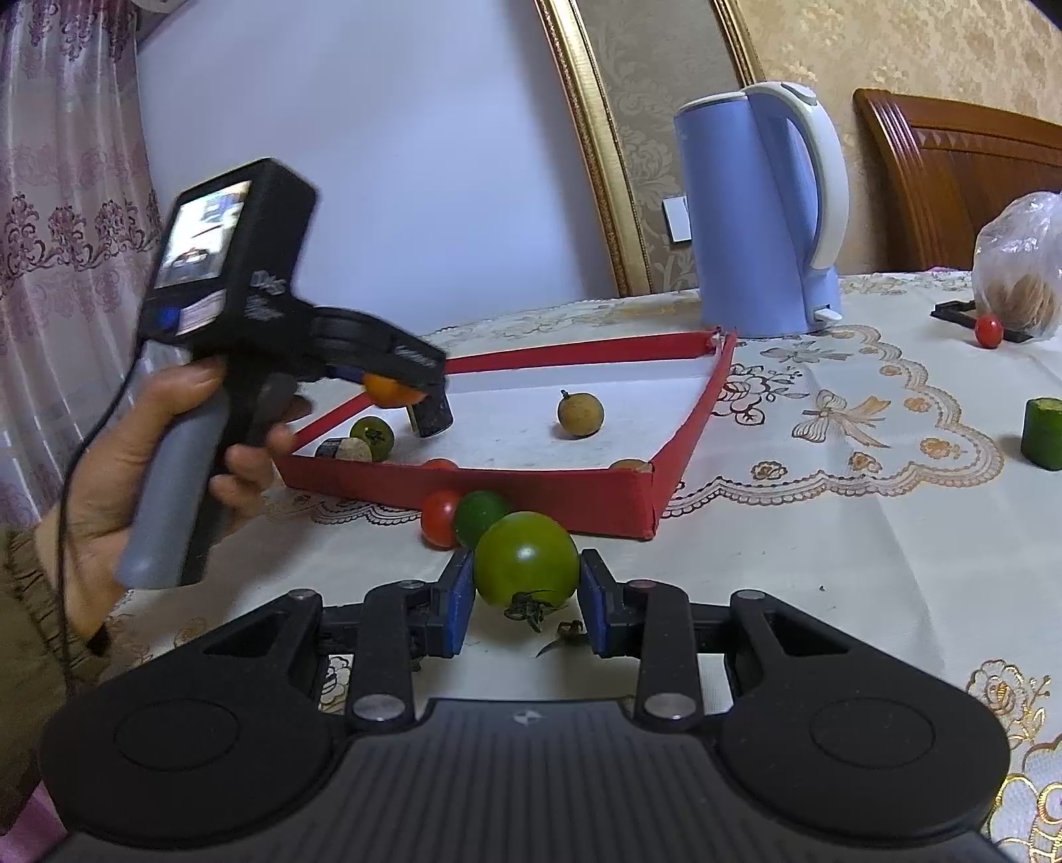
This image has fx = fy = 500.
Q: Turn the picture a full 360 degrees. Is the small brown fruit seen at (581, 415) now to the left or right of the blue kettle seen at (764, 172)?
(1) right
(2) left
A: 2
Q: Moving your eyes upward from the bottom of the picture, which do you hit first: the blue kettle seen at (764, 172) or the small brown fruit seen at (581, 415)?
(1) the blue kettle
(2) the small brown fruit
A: 2
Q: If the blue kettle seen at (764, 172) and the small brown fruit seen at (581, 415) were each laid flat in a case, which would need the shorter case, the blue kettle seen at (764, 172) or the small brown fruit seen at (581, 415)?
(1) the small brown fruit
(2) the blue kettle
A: 1
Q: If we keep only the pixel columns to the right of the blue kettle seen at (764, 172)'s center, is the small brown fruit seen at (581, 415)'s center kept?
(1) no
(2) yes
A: 1
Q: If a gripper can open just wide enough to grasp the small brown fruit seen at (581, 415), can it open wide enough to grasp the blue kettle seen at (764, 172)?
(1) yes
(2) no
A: 2
